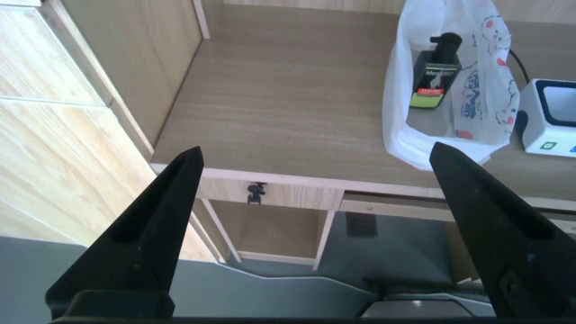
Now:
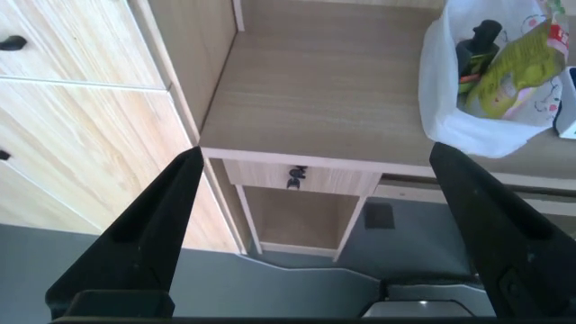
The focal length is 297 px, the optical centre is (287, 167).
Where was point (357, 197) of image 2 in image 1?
[325, 211]
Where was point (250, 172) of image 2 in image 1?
[211, 187]
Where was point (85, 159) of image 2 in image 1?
[41, 173]
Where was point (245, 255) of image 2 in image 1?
[223, 263]
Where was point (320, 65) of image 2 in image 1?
[286, 75]
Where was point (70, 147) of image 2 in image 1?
[22, 161]
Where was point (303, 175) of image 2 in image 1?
[263, 191]
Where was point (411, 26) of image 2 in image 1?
[383, 34]
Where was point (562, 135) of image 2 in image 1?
[527, 150]
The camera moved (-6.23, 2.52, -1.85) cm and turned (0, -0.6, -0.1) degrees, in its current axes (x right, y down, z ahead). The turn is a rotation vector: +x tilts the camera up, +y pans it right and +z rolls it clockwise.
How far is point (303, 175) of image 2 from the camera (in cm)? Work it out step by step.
Same point in image 1: (263, 191)
Lens distortion: small
With the camera's turn undone = (263, 191) rotated by (0, 0.6, 0.1) degrees = (266, 191)
Parallax in x = 266 - 303 = -37 px
Pixels from centre = 266 - 287 = -21 px
Depth = (focal length * move right - pixels from centre * move ahead) / parallax = (297 * (-6.23) - (-21) * (-1.85)) / (-37) = (-1850.31 - 38.85) / (-37) = -1889.16 / (-37) = 51.1 cm
